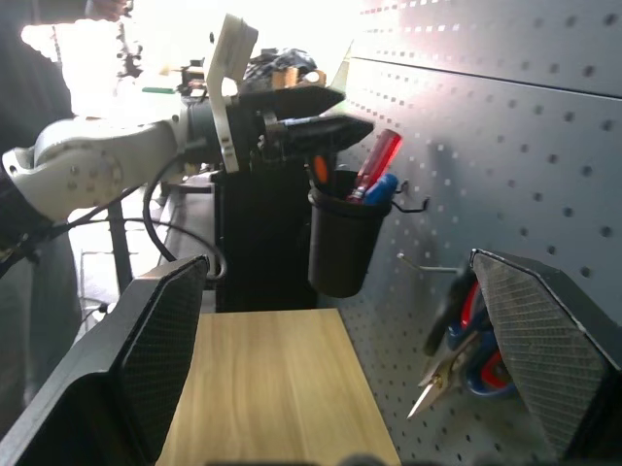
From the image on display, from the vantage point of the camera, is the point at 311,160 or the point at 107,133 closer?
the point at 107,133

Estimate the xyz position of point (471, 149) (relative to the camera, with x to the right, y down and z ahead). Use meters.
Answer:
(0.128, -0.065, 0.293)

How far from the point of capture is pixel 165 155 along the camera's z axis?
284mm

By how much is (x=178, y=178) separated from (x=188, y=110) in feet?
0.18

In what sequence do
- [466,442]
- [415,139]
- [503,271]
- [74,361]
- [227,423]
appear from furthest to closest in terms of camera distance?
1. [227,423]
2. [415,139]
3. [466,442]
4. [503,271]
5. [74,361]

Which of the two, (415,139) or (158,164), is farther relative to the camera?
(415,139)

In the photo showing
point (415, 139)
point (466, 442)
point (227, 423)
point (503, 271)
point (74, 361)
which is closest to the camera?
point (74, 361)

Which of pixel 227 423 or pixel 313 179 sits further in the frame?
pixel 227 423

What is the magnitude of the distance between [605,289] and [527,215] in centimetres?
6.3

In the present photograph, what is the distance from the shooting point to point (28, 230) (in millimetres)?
279

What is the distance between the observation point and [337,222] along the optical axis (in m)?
0.35

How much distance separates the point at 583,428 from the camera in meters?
0.07

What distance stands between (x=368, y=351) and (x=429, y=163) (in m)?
0.27

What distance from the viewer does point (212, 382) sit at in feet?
1.60

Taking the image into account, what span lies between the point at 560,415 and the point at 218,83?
26.2 centimetres

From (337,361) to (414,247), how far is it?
0.24 meters

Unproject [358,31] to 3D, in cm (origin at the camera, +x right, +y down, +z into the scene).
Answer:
(7.7, -29.6, 55.5)

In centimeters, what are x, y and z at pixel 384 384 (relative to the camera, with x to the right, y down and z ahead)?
(9.4, 18.0, 45.4)

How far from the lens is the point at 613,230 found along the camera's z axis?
186mm

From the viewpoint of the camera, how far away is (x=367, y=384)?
50.3cm

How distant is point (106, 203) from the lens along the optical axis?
285 millimetres

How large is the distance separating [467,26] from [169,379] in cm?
33.0

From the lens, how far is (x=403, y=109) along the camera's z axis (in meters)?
0.41
